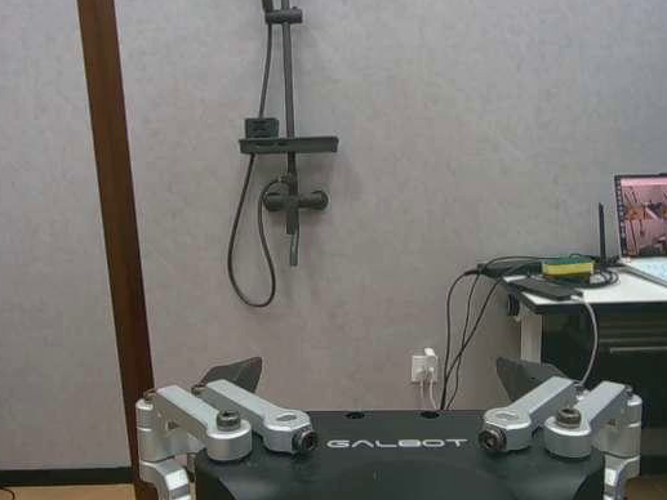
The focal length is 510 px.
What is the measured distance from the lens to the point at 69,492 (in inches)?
67.63

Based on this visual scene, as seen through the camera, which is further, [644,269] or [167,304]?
[167,304]

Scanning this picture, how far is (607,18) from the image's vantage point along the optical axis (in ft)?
4.730

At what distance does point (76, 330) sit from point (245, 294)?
1.888 feet

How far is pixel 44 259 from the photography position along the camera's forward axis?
1.652m

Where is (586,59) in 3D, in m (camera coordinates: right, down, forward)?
(0.751, -0.566, 1.463)

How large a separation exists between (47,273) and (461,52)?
147.0 cm

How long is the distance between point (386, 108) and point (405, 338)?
28.42 inches

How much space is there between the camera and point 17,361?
171.2 centimetres

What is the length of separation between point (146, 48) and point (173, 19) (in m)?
0.118

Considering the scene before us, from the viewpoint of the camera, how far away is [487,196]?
1.543 m

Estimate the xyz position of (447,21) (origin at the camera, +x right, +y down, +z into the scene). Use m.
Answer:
(0.334, -0.674, 1.470)

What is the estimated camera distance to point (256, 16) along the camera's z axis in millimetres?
1500

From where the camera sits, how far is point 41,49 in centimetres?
155.2

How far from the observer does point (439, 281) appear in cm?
159.2

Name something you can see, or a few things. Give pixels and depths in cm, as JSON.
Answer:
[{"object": "post", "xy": [111, 219], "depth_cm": 79.4}]
